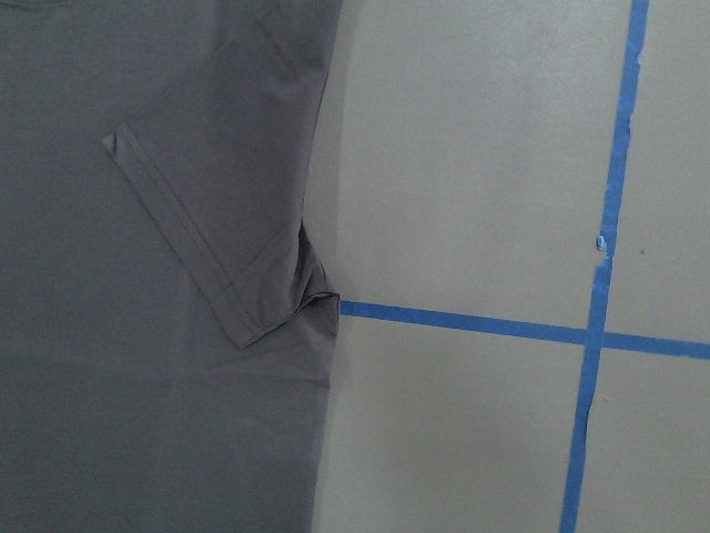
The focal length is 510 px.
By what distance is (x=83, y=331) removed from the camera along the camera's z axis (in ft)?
1.196

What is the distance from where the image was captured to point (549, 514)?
329mm

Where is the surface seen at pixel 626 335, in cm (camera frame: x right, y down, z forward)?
(16.8, 4.4, 31.9)

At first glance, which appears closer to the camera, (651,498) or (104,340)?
(651,498)

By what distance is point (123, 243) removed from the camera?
0.359m

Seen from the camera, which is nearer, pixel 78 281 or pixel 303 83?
pixel 303 83

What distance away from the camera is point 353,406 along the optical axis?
343 millimetres

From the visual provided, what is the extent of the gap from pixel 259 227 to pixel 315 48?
0.124 m

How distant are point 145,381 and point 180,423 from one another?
0.125ft

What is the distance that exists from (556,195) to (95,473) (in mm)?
370

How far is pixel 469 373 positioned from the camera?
1.091ft

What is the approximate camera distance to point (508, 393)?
12.98 inches

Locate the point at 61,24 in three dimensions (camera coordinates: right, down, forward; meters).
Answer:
(-0.208, -0.169, 0.361)

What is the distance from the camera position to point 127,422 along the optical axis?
36.2 centimetres

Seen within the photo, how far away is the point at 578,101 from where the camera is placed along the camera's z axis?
31.8 centimetres

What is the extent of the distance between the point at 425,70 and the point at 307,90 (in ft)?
0.255

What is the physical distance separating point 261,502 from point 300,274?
161 mm

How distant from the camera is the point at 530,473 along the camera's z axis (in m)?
0.330

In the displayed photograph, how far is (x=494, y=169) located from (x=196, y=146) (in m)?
0.199

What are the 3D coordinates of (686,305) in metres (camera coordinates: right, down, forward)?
(0.202, 0.025, 0.314)

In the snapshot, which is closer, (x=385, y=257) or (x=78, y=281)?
(x=385, y=257)
